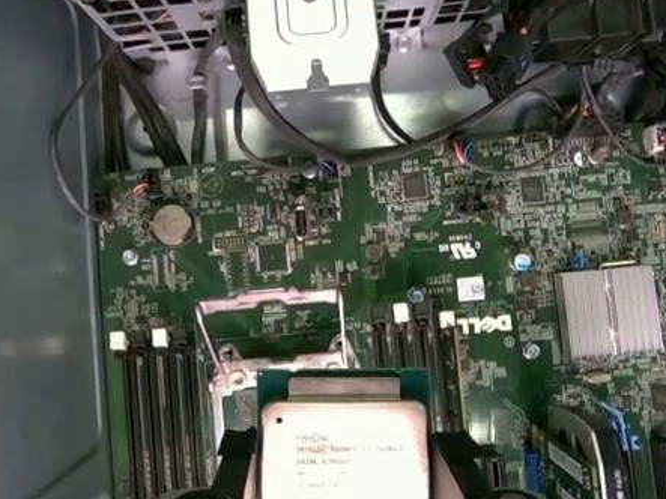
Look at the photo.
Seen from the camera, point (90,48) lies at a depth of 30.0 cm.
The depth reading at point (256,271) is 29.8 cm.
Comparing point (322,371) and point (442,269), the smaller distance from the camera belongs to point (322,371).
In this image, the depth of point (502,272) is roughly 29.9 cm.
